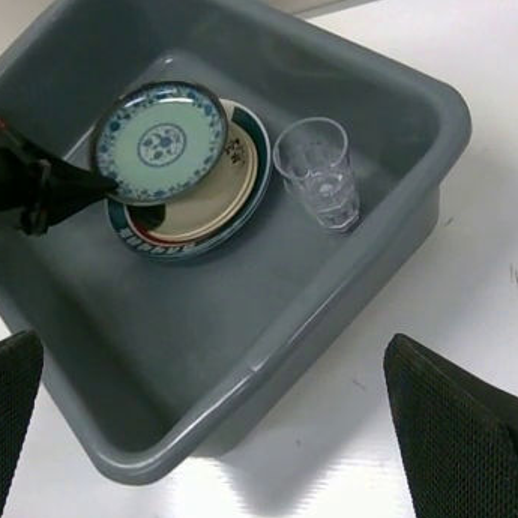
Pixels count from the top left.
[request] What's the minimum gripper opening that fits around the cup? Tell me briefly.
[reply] Best guess: 5.7 centimeters.
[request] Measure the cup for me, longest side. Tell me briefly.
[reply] Looks like 10.3 centimeters.
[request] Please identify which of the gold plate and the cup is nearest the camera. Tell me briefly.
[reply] The cup, it seems.
